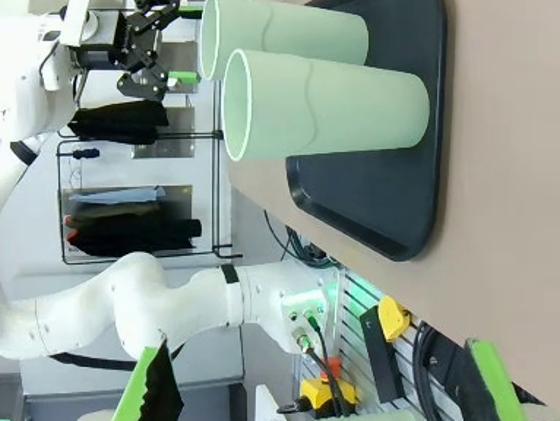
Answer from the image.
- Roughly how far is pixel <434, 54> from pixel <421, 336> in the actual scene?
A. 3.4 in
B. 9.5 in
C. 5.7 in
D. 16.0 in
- D. 16.0 in
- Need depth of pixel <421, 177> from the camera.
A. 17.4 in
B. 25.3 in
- A. 17.4 in
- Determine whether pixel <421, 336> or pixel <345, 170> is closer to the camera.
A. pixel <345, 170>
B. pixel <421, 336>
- A. pixel <345, 170>
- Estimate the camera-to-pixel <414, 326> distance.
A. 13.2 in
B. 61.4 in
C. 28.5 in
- C. 28.5 in
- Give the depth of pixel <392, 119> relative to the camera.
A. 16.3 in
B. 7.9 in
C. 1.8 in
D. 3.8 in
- A. 16.3 in
